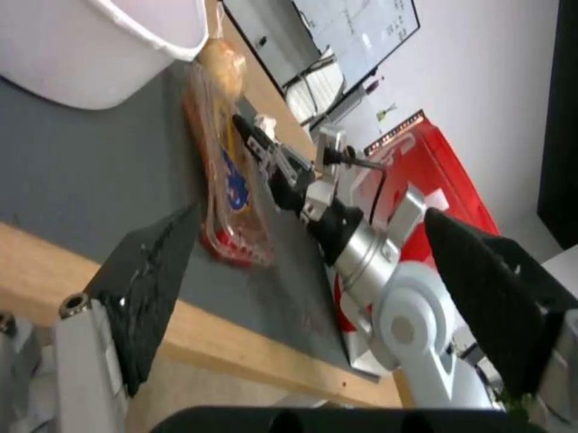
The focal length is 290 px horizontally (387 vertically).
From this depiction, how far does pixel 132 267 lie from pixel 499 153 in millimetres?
5227

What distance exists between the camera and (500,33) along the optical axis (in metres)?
3.211

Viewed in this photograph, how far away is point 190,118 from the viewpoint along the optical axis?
1.156 feet

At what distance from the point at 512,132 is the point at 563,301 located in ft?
16.708

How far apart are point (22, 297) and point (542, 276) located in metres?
0.229

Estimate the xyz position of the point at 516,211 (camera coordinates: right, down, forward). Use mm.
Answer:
(3623, -71, 4583)

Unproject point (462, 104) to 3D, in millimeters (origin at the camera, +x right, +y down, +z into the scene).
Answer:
(2207, -1073, 3674)

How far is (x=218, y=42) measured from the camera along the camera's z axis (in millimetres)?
432

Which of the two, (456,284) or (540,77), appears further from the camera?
(540,77)

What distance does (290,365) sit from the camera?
1.131ft

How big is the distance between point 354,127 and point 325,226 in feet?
11.707

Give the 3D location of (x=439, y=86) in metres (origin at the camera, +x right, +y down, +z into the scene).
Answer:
(1.823, -1.184, 3.500)

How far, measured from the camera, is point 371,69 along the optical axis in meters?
3.365

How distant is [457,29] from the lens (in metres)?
3.133

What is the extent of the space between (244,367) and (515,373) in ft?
0.805

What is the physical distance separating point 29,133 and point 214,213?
0.146m

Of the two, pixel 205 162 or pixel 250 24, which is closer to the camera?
pixel 205 162

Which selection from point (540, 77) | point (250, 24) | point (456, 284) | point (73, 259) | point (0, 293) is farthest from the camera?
point (540, 77)

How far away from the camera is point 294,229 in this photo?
52.3cm

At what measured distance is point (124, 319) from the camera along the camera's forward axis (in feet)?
0.244

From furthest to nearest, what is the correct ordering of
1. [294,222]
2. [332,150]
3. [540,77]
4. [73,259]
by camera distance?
[540,77]
[294,222]
[332,150]
[73,259]

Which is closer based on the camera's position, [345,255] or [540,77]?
[345,255]

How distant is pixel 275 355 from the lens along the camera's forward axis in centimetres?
32.9
